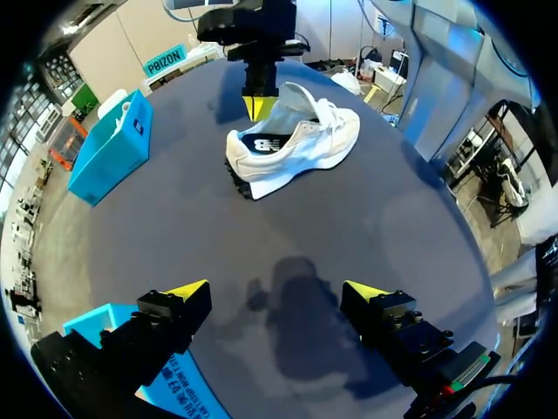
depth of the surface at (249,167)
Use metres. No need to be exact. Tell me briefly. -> The depth is 0.27 m.
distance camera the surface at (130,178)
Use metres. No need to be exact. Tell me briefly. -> Estimated at 0.41 m.
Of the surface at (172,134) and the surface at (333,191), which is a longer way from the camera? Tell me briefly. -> The surface at (172,134) is further away.
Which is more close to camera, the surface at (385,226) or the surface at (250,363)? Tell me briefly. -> It's the surface at (250,363).
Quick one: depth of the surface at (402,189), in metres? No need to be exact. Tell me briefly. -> Close to 0.31 m.
